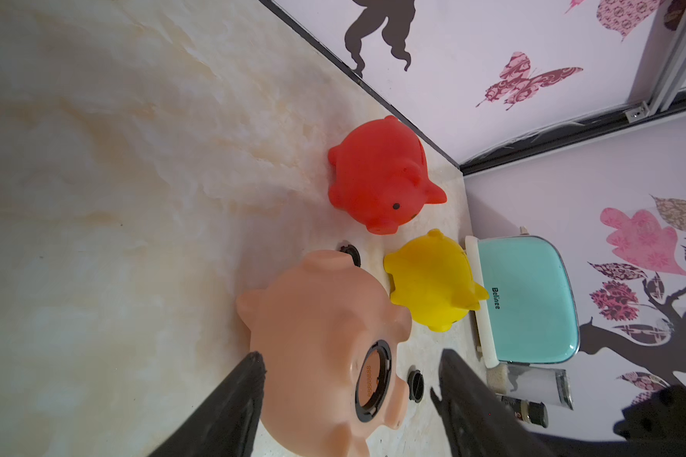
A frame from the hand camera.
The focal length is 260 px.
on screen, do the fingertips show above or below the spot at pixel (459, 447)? above
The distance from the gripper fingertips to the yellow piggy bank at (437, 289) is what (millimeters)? approximately 246 mm
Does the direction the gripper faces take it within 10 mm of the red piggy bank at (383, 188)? nope
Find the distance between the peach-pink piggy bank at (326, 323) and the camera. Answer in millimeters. approximately 145 mm
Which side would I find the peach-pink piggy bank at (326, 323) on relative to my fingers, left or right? left
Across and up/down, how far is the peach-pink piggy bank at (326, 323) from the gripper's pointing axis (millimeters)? left: 12 mm and down: 26 mm
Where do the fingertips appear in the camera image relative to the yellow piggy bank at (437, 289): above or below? below
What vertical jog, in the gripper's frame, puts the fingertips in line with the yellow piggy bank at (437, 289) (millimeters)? down: 125 mm
